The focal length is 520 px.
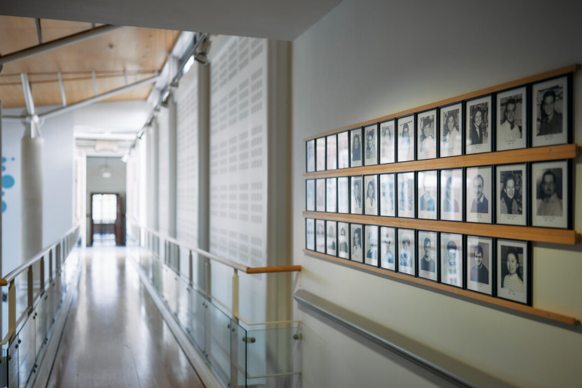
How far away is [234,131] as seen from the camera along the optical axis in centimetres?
693

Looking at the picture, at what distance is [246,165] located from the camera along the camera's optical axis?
6294 mm

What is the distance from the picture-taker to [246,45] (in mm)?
6427

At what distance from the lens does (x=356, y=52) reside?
3456mm

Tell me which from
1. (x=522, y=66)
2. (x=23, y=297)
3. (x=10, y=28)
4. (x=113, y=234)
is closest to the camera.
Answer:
(x=522, y=66)

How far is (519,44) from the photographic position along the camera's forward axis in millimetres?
2107

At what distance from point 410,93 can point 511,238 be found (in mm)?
1054

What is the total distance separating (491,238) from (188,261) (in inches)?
211

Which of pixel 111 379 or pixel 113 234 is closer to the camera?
pixel 111 379

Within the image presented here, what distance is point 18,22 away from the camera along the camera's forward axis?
26.8 ft

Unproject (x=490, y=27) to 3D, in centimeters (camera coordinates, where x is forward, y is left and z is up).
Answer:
(226, -87, 73)

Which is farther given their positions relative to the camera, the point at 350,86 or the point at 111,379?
the point at 111,379

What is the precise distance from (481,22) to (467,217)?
2.88 feet

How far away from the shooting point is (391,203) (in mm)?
3018

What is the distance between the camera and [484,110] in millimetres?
2278

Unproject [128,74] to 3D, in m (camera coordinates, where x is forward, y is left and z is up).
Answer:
(13.41, 4.19, 3.08)

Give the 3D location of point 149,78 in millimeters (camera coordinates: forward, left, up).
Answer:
(14188, 3860, 3156)

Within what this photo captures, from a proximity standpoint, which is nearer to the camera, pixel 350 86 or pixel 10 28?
pixel 350 86

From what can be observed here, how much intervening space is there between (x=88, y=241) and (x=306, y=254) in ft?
81.0

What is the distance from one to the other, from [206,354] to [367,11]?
3792 millimetres

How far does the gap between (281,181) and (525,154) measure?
3.47 metres

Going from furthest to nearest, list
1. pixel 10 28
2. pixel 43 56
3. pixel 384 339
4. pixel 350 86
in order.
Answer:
pixel 43 56
pixel 10 28
pixel 350 86
pixel 384 339

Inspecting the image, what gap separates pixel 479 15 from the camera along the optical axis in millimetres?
2317
